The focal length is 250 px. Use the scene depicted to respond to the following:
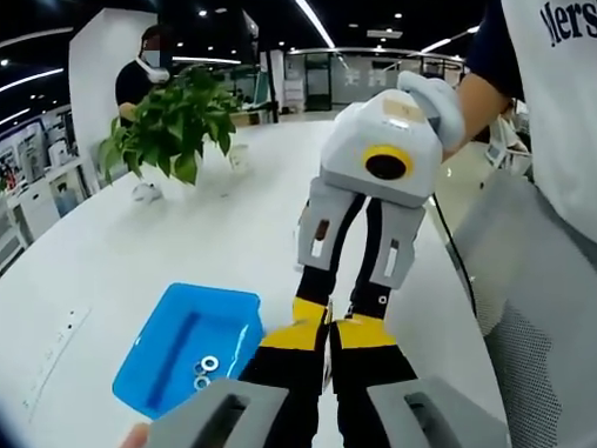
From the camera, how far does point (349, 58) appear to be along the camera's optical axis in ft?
17.058

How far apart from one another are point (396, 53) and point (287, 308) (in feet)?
22.354

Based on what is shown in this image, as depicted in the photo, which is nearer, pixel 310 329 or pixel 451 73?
pixel 310 329

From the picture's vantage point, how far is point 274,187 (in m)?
0.641

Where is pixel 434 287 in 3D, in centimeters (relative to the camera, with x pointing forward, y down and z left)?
(29.7, 9.1, -18.4)

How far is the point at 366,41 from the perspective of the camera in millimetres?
4775

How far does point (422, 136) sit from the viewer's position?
110 millimetres

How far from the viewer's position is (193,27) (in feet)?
11.047

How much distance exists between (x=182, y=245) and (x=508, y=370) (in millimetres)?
553

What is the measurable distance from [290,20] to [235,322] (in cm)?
548.9

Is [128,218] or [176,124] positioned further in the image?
[128,218]

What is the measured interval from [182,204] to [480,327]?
0.682 meters

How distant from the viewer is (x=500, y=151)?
162.8 centimetres

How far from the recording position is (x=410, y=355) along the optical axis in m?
0.220

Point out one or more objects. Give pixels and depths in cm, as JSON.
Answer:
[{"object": "potted plant", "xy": [174, 126], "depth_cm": 43.4}]

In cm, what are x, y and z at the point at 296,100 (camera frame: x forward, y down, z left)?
(579.5, -314.2, 10.3)

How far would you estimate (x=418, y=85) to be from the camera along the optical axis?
126 mm

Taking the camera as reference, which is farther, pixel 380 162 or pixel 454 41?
pixel 454 41
